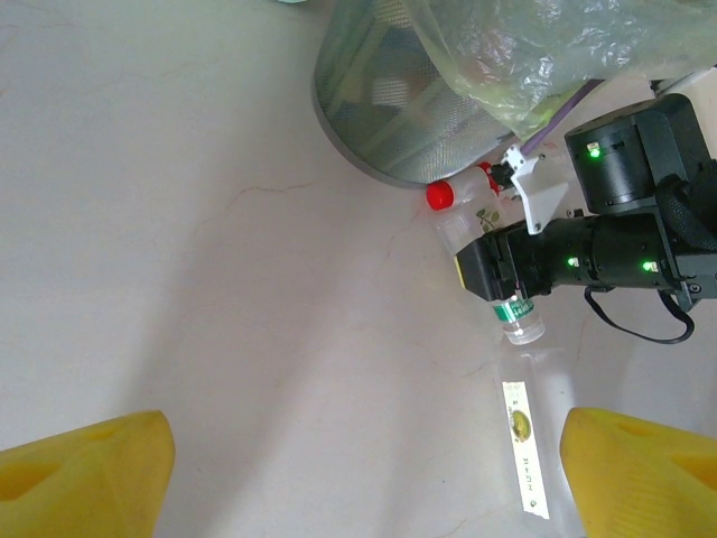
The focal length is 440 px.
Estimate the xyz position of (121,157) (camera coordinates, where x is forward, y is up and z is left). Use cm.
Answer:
(38.7, 9.8, 21.0)

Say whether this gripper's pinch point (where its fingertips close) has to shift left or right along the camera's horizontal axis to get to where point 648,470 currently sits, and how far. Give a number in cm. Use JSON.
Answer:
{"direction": "right", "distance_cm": 4.2}

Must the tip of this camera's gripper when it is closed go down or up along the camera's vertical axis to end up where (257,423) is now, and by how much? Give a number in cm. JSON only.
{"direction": "down", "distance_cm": 9.4}

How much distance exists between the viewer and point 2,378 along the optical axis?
311 mm

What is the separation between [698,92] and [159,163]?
893 millimetres

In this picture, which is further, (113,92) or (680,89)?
(680,89)

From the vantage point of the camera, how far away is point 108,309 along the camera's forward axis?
1.144 ft

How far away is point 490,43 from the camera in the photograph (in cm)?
26.5

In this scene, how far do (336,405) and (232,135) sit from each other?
0.28m

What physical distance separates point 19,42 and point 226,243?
0.820 feet

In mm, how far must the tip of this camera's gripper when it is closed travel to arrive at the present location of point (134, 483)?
45

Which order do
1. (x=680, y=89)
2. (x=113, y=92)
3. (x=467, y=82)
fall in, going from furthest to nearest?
(x=680, y=89) → (x=113, y=92) → (x=467, y=82)

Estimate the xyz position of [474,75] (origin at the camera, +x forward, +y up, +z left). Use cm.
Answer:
(29.6, 13.0, -7.8)

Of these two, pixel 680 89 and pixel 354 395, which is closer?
pixel 354 395

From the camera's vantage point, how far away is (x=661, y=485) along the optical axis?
0.209 feet

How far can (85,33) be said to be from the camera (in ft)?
1.33

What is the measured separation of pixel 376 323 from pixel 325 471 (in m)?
0.14

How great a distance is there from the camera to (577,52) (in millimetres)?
252

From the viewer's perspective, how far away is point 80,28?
1.334ft

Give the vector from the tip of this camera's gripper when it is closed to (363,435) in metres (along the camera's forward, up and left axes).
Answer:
(0.304, -0.116, -0.002)

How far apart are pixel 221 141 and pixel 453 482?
0.40m

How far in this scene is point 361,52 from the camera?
1.200 feet

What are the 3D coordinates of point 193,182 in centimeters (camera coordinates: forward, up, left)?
(40.5, 8.0, 15.3)

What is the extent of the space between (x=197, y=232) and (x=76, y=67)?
186 mm

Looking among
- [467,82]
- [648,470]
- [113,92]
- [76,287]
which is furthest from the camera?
[113,92]

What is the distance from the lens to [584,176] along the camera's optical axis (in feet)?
0.99

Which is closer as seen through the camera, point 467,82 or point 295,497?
point 467,82
